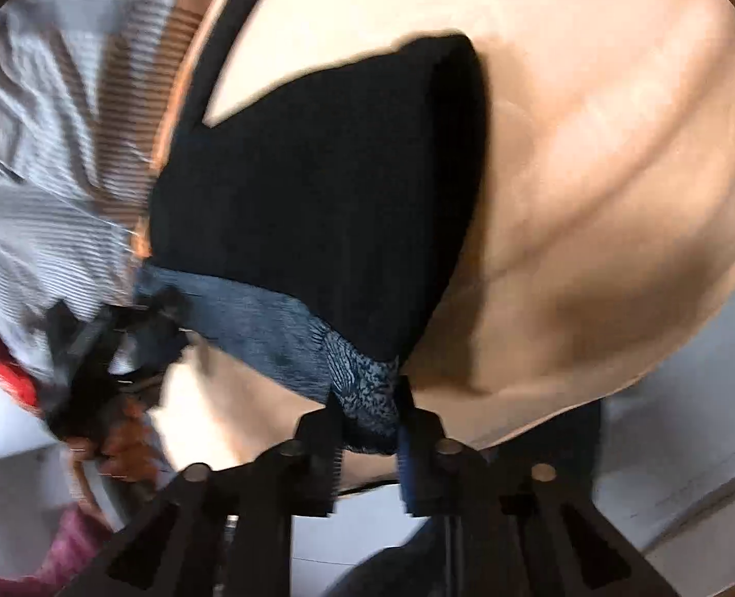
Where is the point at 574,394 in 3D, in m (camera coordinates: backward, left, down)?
(-0.101, -0.081, 0.037)

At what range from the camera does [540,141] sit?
0.291ft

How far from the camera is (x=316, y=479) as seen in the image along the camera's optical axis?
0.07m

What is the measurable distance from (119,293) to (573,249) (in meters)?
0.74

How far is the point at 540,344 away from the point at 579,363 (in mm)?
18

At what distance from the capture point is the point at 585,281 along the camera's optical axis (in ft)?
0.30

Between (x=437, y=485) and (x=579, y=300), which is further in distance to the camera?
(x=579, y=300)

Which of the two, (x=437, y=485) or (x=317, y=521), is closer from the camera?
(x=437, y=485)

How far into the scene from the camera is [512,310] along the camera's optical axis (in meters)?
0.11

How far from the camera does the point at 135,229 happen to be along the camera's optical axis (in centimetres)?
46.4

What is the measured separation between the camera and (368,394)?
10.3 cm

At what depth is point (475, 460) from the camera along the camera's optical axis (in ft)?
0.23

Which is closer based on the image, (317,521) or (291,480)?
(291,480)

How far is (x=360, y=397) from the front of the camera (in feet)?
0.34

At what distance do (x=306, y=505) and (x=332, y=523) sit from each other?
1288mm

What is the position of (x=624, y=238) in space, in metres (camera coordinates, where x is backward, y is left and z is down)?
(-0.078, -0.085, -0.020)

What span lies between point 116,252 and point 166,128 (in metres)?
0.27
